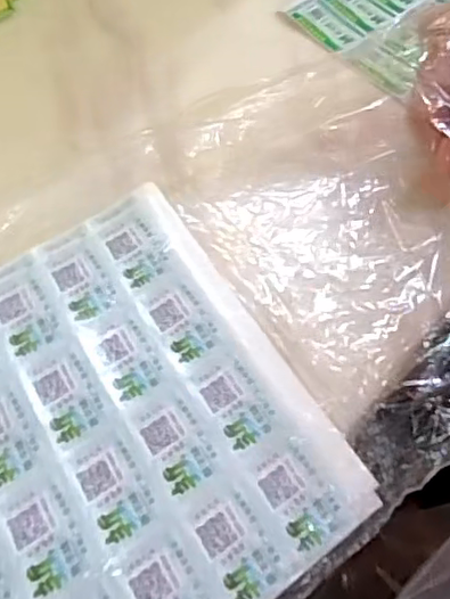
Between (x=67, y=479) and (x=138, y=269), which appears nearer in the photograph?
(x=67, y=479)

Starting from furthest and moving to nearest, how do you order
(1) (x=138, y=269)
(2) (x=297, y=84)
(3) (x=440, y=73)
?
(2) (x=297, y=84)
(1) (x=138, y=269)
(3) (x=440, y=73)

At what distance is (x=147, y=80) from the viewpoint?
14.80 inches

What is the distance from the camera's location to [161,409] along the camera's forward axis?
28.0 centimetres

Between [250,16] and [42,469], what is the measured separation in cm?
27.3

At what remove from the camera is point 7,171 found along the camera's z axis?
34.5 centimetres

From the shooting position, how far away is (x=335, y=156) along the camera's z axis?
327 mm

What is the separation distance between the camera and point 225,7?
1.305ft

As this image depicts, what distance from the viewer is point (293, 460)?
26.7 cm

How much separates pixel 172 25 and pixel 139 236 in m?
0.160

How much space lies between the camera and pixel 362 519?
0.255 meters

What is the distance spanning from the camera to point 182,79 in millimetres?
375

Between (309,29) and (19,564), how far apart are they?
0.965 ft

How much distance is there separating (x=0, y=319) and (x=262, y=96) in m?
0.170

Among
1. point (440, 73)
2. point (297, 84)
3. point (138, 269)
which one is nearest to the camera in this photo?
point (440, 73)

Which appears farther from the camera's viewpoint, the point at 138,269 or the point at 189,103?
the point at 189,103

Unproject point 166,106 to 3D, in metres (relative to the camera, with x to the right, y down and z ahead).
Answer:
(-0.032, -0.107, 0.363)

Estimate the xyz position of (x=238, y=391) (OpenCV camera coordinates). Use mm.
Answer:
(6, 34, 279)

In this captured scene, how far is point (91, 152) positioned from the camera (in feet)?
1.146

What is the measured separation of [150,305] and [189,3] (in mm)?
213

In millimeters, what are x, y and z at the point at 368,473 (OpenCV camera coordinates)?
(54, 61, 262)

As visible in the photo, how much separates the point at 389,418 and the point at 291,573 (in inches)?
2.51

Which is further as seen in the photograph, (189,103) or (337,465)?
(189,103)
